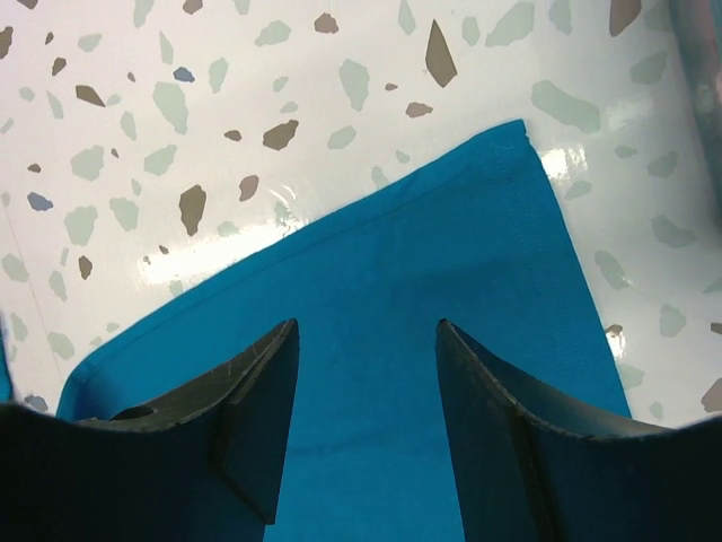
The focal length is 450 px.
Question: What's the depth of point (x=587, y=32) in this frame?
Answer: Close to 177 millimeters.

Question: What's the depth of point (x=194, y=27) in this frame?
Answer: Close to 206 millimeters.

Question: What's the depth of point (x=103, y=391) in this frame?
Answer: Close to 247 millimeters.

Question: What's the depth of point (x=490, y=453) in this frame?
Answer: Close to 84 millimeters.

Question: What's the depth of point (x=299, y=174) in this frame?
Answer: Close to 208 millimeters.

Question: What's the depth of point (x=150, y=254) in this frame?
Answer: Close to 229 millimeters.

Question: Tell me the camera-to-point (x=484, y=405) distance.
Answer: Roughly 89 millimeters.

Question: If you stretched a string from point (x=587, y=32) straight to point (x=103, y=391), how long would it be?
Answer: Estimated: 296 millimeters.

